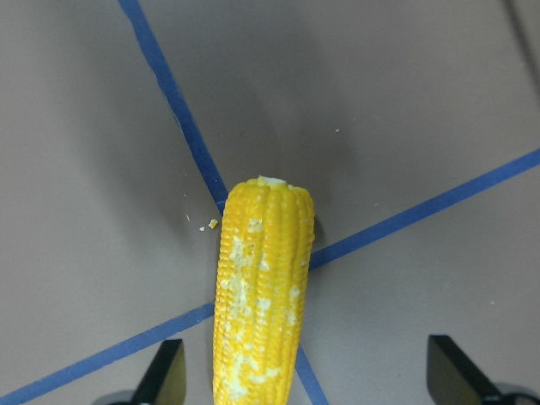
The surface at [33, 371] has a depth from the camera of 247mm.
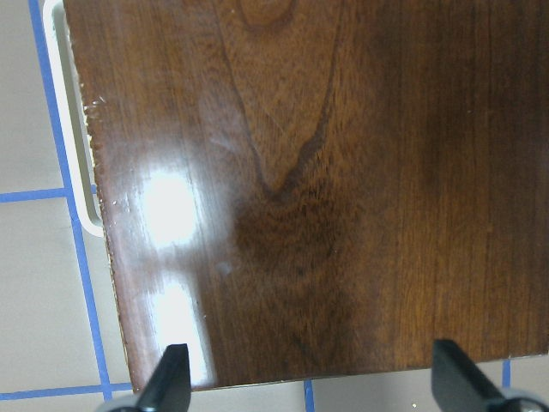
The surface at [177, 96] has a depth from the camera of 216mm.
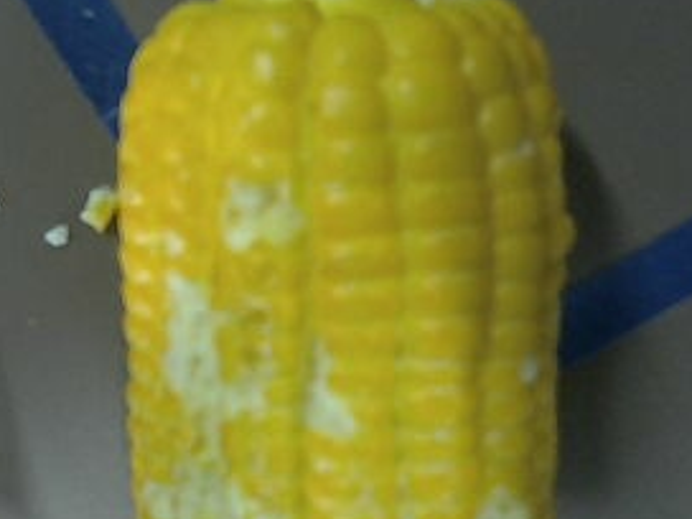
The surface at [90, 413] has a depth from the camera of 170mm.
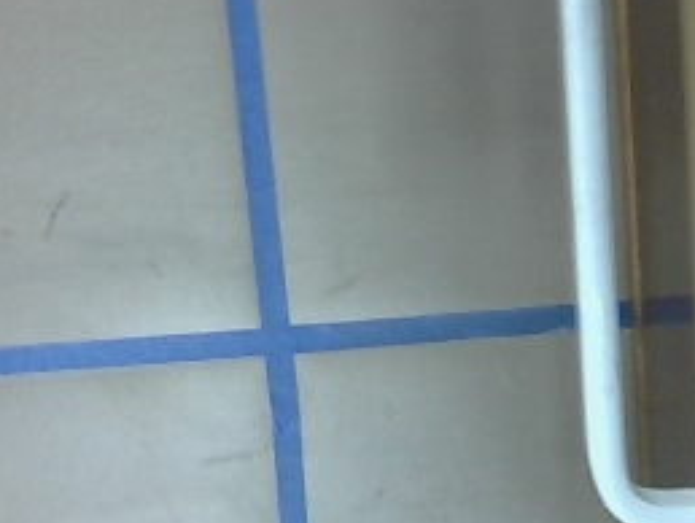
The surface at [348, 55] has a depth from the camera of 434mm.
